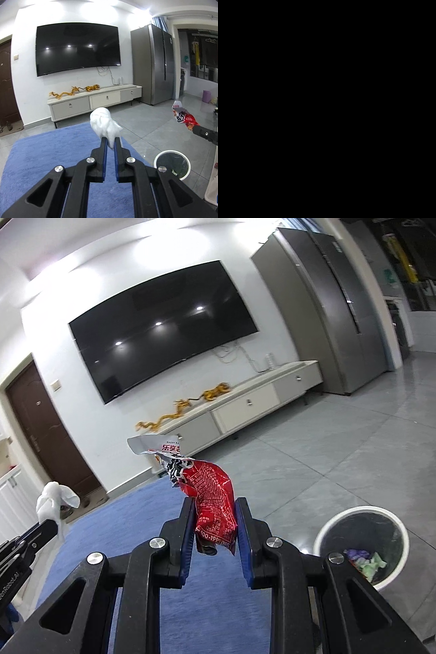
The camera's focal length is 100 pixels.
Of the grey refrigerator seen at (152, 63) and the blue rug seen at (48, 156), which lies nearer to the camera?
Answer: the blue rug
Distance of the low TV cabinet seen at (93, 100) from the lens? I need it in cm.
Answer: Roughly 165 centimetres.
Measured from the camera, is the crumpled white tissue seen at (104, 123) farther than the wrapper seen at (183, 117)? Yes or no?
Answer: No
